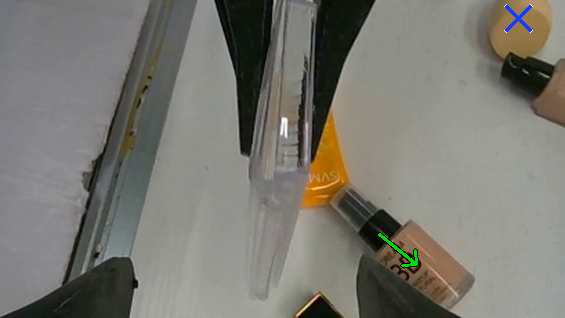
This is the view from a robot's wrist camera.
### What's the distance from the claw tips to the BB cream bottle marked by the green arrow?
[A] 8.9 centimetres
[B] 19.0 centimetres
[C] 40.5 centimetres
B

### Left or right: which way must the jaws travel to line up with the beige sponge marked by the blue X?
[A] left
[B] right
B

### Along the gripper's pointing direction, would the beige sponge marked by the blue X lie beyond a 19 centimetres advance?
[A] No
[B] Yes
B

